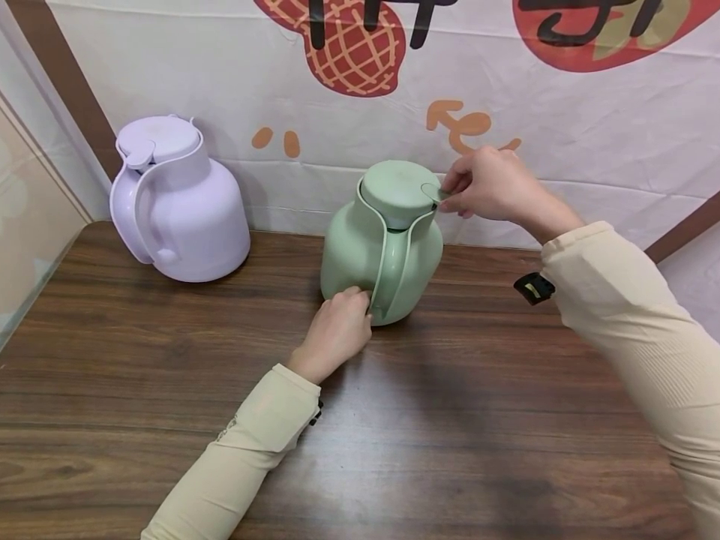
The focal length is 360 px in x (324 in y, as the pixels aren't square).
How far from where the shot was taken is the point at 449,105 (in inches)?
18.87

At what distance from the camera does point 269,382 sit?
323 mm

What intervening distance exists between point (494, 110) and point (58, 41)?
52.5cm

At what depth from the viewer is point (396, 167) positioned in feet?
1.308

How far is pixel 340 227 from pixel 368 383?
0.250 m

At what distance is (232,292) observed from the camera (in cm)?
57.7

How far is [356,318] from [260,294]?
267mm

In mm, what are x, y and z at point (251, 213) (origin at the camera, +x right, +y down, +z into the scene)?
(-195, -113, 635)

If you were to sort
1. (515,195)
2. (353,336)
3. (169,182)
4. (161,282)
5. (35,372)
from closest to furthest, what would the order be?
(515,195)
(353,336)
(169,182)
(35,372)
(161,282)

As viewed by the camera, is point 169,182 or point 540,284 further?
point 169,182

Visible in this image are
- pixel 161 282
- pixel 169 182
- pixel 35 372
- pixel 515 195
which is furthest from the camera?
pixel 161 282

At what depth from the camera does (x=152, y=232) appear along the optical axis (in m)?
0.446

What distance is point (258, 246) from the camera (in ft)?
2.113

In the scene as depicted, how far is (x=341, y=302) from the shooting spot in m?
0.381

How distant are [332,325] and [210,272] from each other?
0.894ft

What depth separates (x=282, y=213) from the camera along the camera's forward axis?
0.635 metres

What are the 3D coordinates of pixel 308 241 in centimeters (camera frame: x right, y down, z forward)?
(-9.6, -5.9, 66.3)

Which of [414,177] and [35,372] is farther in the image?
[35,372]

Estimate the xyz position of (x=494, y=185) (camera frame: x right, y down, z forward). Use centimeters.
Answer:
(10.9, -7.7, 30.2)

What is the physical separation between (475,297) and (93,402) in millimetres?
596

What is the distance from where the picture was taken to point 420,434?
48.1 centimetres

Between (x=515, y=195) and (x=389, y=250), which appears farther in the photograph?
(x=389, y=250)

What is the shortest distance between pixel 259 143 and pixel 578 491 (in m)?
0.657
